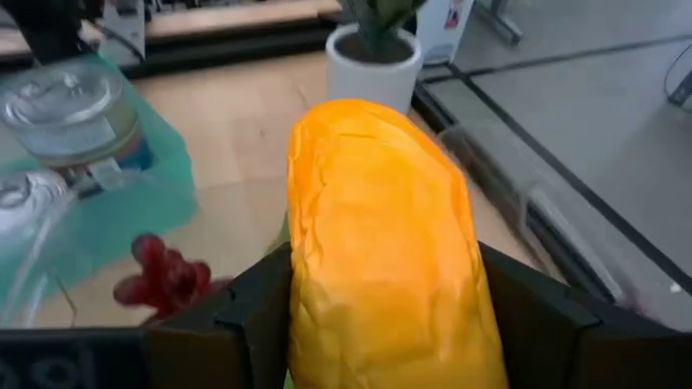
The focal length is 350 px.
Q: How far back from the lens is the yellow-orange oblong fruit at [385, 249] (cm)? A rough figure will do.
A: Approximately 8 centimeters
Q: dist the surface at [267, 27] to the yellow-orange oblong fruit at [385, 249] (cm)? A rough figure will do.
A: Approximately 49 centimeters
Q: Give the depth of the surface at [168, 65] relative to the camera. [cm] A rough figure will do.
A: Approximately 42 centimeters
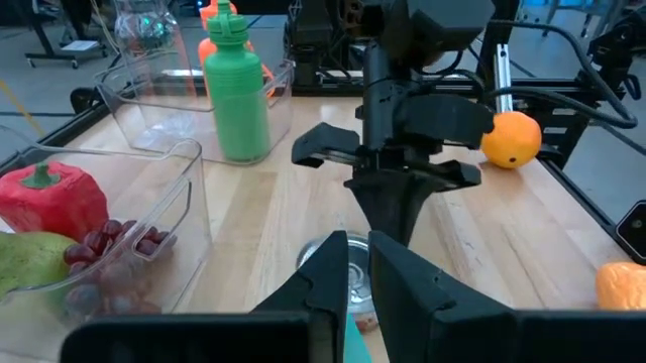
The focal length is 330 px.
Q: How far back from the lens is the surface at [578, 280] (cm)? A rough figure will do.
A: Approximately 30 centimeters
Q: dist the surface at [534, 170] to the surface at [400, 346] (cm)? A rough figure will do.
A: Approximately 47 centimeters
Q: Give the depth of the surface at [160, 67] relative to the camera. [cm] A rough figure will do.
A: Approximately 44 centimeters
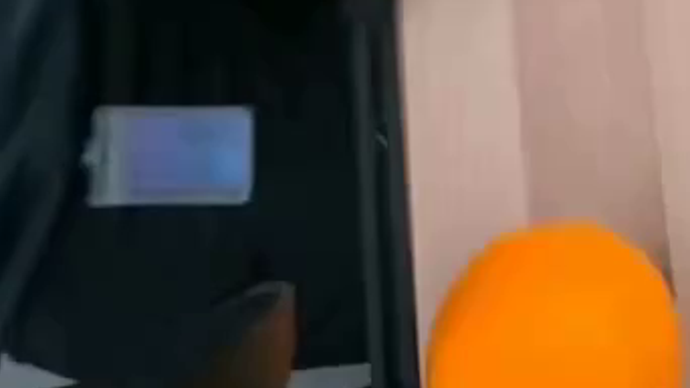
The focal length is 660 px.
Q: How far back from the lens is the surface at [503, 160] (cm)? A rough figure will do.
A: Approximately 24 centimeters
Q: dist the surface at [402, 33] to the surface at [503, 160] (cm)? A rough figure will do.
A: Approximately 7 centimeters
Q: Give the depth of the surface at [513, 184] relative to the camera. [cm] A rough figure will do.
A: Approximately 23 centimeters
